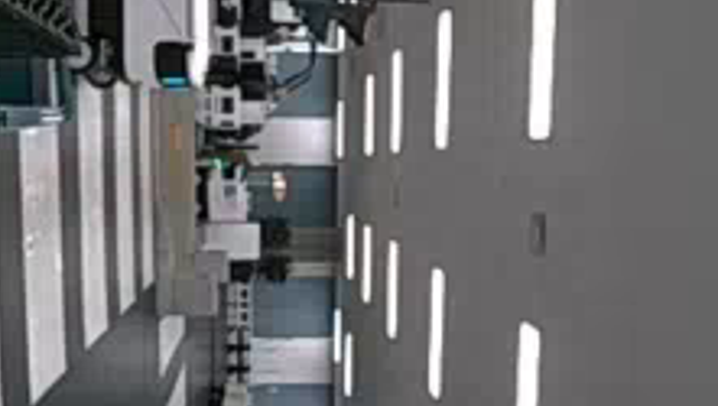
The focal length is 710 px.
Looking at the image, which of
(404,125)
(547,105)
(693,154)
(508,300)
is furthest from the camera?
(404,125)

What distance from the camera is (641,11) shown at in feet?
10.640

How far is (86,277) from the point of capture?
13.033 ft

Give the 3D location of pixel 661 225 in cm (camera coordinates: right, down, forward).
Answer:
(128.3, 10.1, 302.9)

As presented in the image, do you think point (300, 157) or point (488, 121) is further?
point (300, 157)

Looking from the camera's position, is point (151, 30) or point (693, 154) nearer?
point (693, 154)

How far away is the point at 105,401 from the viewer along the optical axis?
4.354 meters

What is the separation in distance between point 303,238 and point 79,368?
8130 millimetres

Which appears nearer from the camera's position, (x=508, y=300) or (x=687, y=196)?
(x=687, y=196)

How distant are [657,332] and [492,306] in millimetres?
2163

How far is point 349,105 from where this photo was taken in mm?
11342

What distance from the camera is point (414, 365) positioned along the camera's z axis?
7506 millimetres

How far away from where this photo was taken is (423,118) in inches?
291.91

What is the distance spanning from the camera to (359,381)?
10.436 metres

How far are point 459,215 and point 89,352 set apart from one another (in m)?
3.302

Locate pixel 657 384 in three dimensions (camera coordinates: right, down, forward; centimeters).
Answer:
(127.7, 78.3, 299.7)

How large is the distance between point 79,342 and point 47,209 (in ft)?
2.981

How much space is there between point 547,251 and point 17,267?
286.6cm

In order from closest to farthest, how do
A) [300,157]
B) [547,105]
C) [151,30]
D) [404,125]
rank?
[151,30], [547,105], [404,125], [300,157]

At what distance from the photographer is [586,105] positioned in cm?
376.3

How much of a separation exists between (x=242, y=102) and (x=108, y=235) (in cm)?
527.8

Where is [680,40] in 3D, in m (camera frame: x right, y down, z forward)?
(1.298, -0.653, 2.927)

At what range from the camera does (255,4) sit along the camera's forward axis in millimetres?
9528
